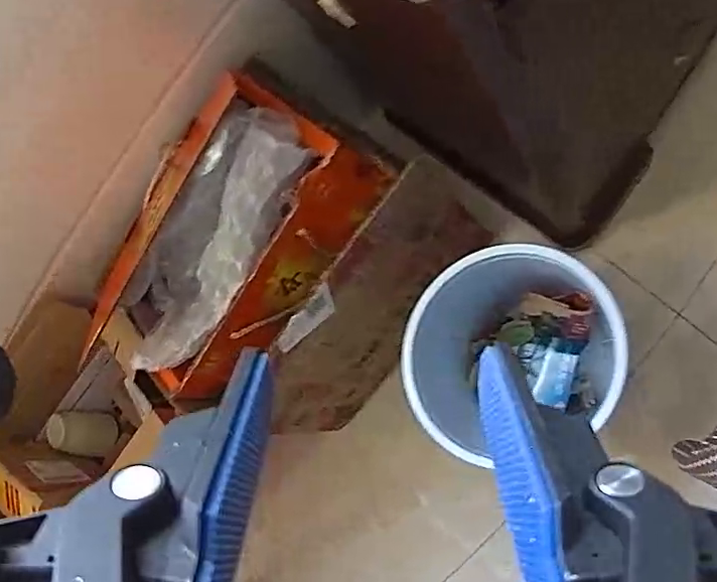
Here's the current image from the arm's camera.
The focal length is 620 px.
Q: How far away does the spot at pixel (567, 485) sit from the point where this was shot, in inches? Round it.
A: Approximately 3in.
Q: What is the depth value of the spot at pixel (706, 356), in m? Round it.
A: Approximately 0.78m.
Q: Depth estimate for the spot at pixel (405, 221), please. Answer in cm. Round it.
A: Approximately 70cm.
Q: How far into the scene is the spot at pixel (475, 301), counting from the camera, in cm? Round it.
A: Approximately 77cm.
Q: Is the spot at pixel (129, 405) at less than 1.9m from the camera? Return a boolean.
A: True
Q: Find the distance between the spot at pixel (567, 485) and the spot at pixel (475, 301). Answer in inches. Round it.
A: Approximately 27in.
